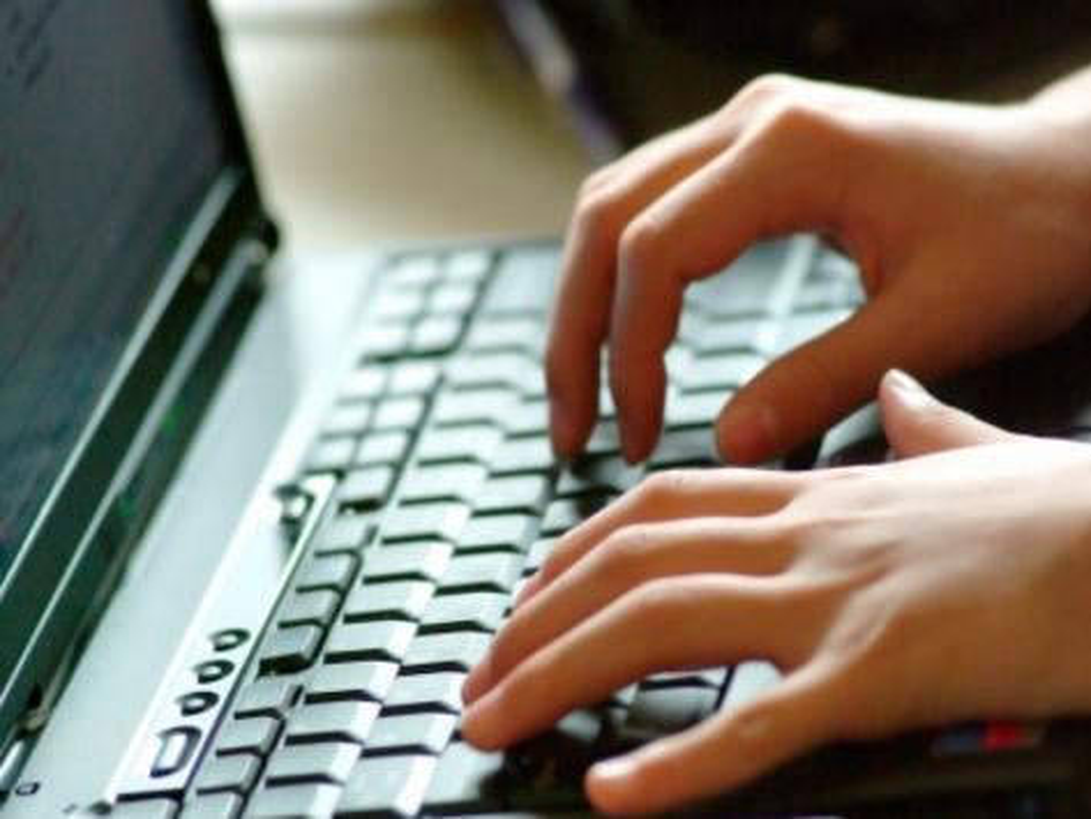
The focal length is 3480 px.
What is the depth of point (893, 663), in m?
0.558
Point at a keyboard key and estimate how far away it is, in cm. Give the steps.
Position in the image: (333, 723)
Endpoints: (287, 730), (377, 716)
Span in pixels = √((377 - 287)² + (730 - 716)²) = 91 px
Real span ≈ 1.6 cm
Distance = focal length · real span / span in pixels = 3480 · 1.6 / 91 = 61.2 cm
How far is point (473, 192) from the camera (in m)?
0.874
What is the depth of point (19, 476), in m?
0.652
